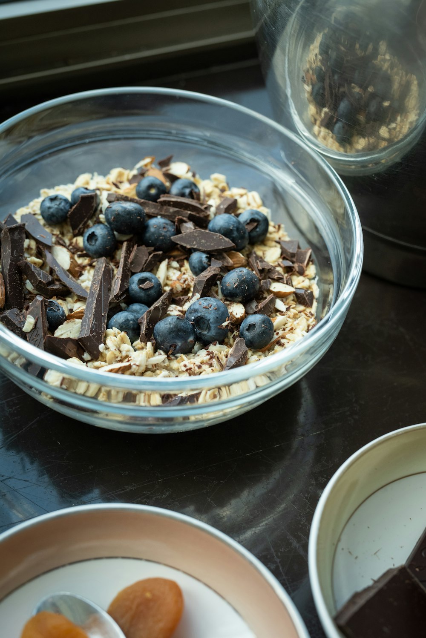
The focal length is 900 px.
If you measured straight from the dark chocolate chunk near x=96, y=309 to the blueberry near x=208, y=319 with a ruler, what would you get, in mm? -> 40 millimetres.
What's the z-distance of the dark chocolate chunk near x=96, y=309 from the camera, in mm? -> 324 millimetres.
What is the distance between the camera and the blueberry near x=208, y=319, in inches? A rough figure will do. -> 13 inches.
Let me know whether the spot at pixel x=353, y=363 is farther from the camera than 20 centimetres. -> Yes.
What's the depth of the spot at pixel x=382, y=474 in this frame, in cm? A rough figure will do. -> 30 centimetres.
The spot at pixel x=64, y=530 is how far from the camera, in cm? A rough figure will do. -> 28 centimetres.
